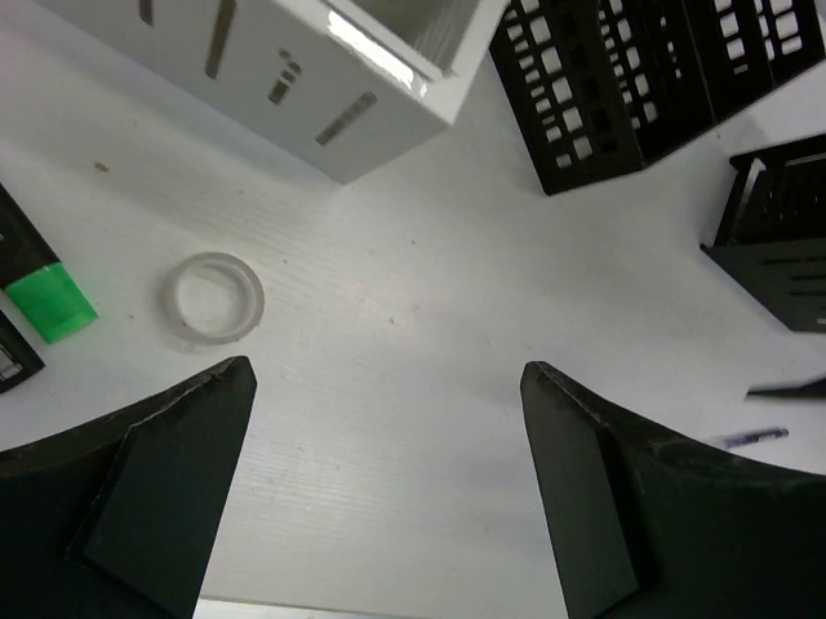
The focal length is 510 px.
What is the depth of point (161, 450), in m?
0.097
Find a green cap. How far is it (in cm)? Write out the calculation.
Location: (49, 299)
Edges: (30, 273), (72, 332)
Size in the image = sqrt((72 - 30)^2 + (332 - 273)^2) = 72 px
True size: about 3.3 cm
Distance from the camera = focal length * true size / size in the image = 510 * 3.3 / 72 = 23.4 cm
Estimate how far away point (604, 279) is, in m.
0.428
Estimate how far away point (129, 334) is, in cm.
27.3
